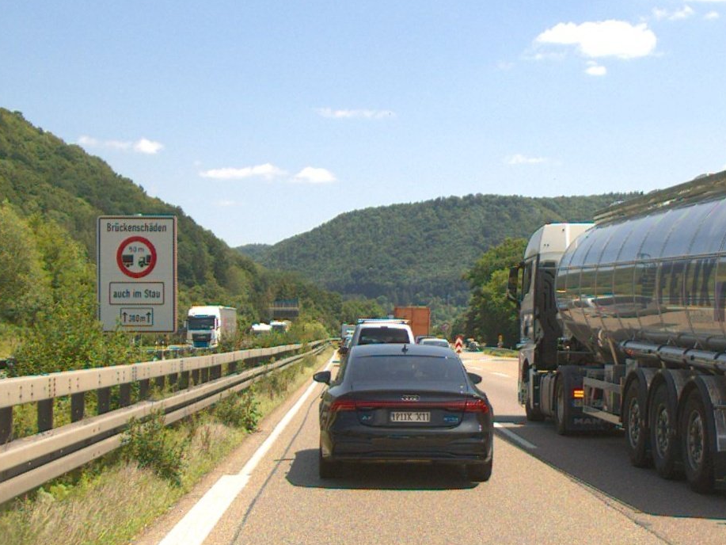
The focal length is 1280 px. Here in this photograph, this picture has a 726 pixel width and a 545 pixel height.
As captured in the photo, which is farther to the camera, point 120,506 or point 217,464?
point 217,464

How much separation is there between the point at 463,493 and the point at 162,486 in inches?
119

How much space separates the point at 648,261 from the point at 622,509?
498 centimetres

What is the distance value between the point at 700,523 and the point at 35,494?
540 centimetres

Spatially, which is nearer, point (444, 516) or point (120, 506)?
point (120, 506)

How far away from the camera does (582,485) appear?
43.8 feet

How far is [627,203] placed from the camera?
778 inches

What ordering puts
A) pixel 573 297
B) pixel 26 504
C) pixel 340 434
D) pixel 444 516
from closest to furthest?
pixel 26 504 < pixel 444 516 < pixel 340 434 < pixel 573 297

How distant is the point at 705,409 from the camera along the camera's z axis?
504 inches

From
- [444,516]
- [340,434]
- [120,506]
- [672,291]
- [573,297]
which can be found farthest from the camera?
[573,297]

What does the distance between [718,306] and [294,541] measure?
5650 mm

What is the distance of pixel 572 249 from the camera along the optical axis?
2168cm

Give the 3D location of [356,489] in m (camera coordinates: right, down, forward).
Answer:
(-0.06, 2.09, 12.85)

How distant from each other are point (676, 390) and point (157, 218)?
11.8 metres

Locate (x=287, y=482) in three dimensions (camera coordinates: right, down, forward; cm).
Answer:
(-79, 211, 1345)

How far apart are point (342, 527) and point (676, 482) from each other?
16.4ft

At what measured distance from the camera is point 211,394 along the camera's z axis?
20.7m

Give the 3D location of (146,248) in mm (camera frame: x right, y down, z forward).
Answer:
(-3846, -405, 22902)

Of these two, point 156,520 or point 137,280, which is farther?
point 137,280

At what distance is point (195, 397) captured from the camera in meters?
17.8

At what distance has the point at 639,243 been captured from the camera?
1656 cm

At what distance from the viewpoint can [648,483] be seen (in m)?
13.7

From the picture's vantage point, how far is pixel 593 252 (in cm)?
1953
